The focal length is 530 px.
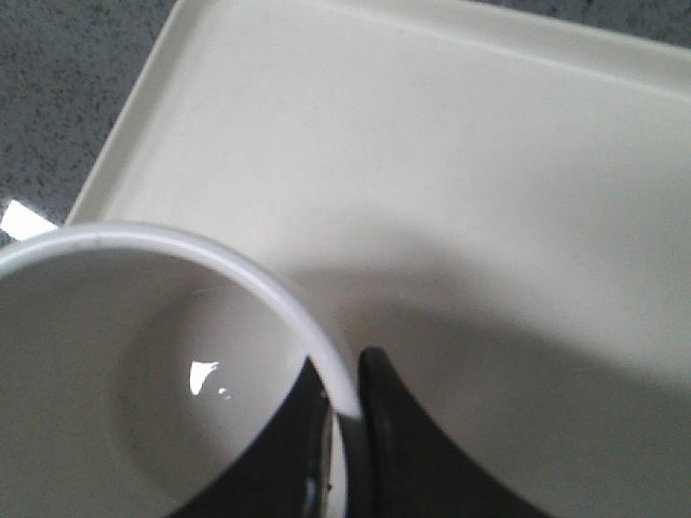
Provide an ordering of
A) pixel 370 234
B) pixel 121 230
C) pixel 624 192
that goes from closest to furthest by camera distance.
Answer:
pixel 121 230
pixel 624 192
pixel 370 234

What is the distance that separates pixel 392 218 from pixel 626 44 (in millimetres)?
94

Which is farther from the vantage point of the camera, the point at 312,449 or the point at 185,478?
the point at 185,478

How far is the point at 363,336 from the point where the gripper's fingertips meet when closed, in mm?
76

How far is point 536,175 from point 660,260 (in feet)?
0.15

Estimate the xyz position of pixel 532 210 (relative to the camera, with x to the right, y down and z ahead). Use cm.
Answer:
(6.4, -1.2, 18.0)

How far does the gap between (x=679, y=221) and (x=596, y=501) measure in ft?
0.28

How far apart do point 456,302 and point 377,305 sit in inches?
1.12

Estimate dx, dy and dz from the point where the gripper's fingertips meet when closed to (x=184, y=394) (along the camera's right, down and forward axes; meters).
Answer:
(-0.052, 0.014, 0.048)

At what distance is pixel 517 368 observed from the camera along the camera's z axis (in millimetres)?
171

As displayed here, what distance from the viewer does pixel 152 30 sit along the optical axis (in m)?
0.27

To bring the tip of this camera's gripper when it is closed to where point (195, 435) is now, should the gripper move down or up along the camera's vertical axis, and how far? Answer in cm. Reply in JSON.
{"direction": "down", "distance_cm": 2.6}

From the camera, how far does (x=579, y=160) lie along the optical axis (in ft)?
0.58

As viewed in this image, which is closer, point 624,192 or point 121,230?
point 121,230

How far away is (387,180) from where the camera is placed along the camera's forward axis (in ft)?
0.67

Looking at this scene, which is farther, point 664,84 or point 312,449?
point 664,84

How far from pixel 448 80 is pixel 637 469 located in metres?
0.14

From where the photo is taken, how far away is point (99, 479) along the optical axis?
14.6 cm

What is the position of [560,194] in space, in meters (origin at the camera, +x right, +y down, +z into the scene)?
(0.073, -0.017, 0.178)

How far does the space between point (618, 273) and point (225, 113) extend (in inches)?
6.69

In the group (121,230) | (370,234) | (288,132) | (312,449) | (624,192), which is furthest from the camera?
(288,132)

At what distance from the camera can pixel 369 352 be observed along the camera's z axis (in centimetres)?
11.5

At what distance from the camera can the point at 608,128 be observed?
17.7 centimetres

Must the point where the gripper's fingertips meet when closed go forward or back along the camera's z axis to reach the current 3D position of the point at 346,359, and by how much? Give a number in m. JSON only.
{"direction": "back", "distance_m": 0.019}

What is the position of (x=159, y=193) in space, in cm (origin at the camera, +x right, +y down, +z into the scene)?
(-8.3, -2.4, 24.3)

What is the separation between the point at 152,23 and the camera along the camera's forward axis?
0.27 meters

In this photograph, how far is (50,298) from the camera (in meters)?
0.12
